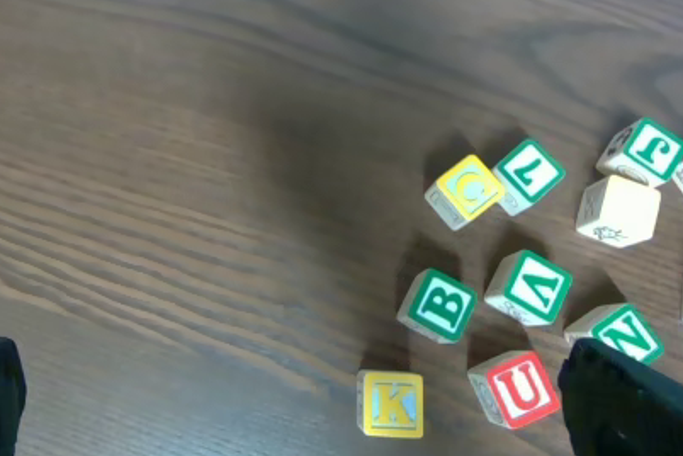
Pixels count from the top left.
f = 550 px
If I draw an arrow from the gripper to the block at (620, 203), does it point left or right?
Right
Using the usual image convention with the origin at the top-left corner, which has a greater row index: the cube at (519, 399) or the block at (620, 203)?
The cube
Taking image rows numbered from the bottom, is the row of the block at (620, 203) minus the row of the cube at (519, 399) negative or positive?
Positive
